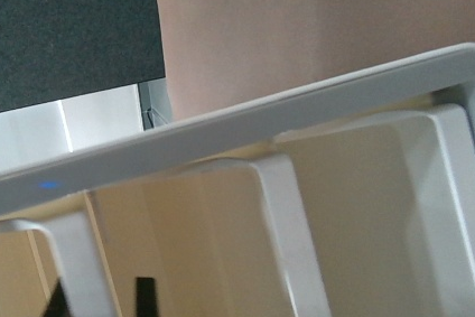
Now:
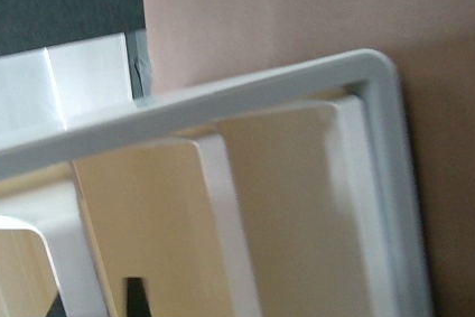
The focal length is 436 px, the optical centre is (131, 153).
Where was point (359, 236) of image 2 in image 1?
[470, 288]
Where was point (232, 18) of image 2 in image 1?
[266, 41]
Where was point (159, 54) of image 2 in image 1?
[180, 91]
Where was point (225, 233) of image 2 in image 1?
[299, 285]
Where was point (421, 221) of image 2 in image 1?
out of view
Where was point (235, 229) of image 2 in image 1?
[312, 279]
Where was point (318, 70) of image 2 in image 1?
[409, 68]
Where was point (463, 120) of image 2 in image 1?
out of view
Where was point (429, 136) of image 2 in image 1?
out of view
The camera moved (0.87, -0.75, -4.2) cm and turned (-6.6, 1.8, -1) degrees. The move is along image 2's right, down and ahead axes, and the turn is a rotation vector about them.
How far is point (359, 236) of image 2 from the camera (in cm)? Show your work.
Match in image 1: (470, 288)
Lens distortion: small
With the camera's turn undone = (470, 288) rotated by (6.6, -1.8, 1) degrees = (438, 238)
Parallax in x = 438 − 359 = 79 px
Pixels from centre = 438 − 131 = 307 px
Depth = (focal length × move right − pixels from centre × move ahead) ÷ parallax = (436 × 0.87 − 307 × (-4.2)) ÷ 79 = (379.32 − (-1289.4)) ÷ 79 = 1668.72 ÷ 79 = 21.1 cm
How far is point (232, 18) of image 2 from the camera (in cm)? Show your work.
Match in image 1: (266, 41)
Lens distortion: small
With the camera's turn undone = (266, 41) rotated by (6.6, -1.8, 1) degrees = (258, -11)
Parallax in y = -11 − 18 = -29 px
Pixels from centre = -11 − 153 = -164 px
Depth = (focal length × move down − pixels from centre × move ahead) ÷ parallax = (436 × (-0.75) − (-164) × (-4.2)) ÷ (-29) = (-327 − 688.8) ÷ (-29) = -1015.8 ÷ (-29) = 35.0 cm
